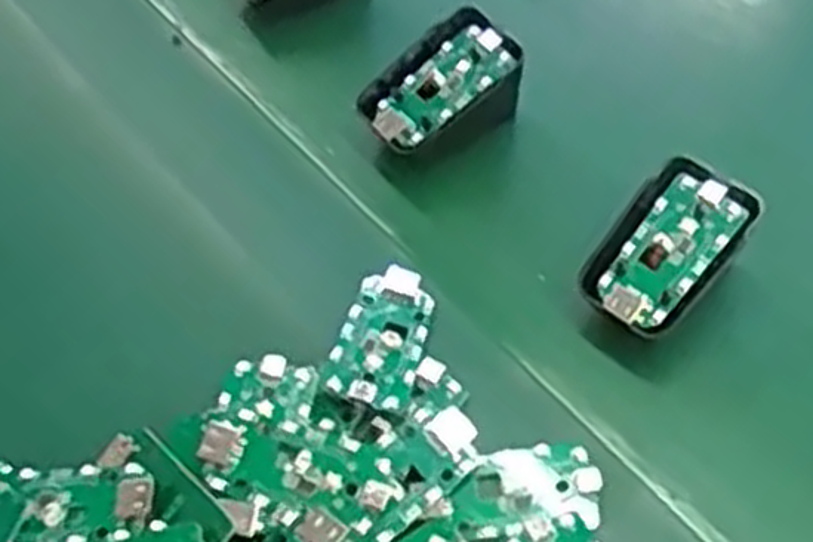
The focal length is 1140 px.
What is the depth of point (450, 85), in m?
0.471
